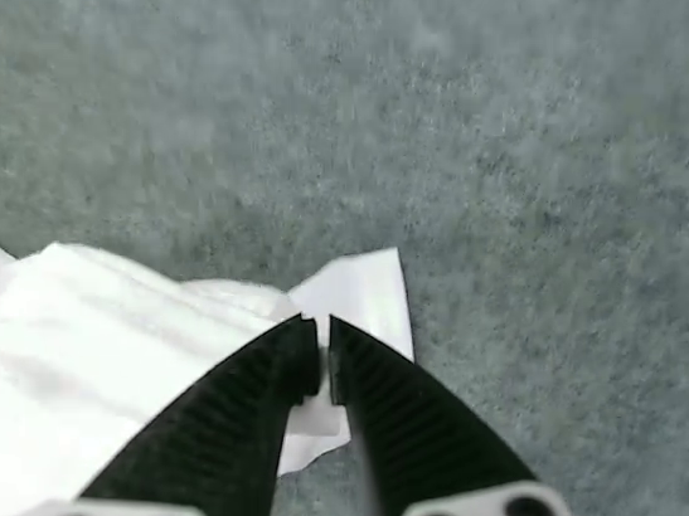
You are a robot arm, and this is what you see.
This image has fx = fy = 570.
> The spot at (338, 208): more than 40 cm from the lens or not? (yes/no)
No.
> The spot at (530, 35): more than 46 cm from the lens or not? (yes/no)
No.
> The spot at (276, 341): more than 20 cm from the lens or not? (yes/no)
No.
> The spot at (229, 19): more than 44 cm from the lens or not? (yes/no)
No.
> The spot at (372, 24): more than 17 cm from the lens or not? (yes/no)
Yes.
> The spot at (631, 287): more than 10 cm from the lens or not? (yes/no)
Yes.
